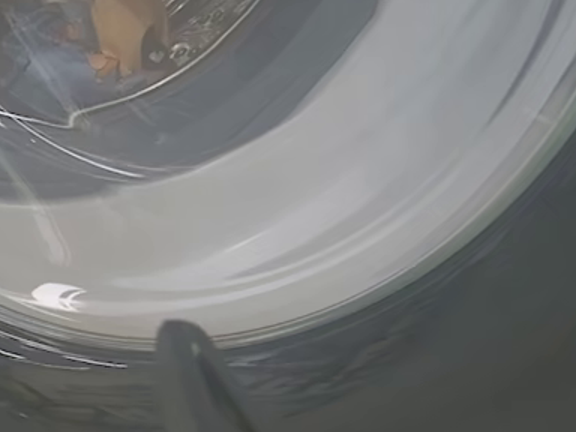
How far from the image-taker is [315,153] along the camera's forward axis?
421 millimetres

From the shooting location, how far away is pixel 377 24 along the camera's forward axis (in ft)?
1.296

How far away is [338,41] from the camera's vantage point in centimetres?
39.4

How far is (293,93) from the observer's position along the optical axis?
403 mm

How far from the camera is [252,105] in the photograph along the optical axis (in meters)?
0.398
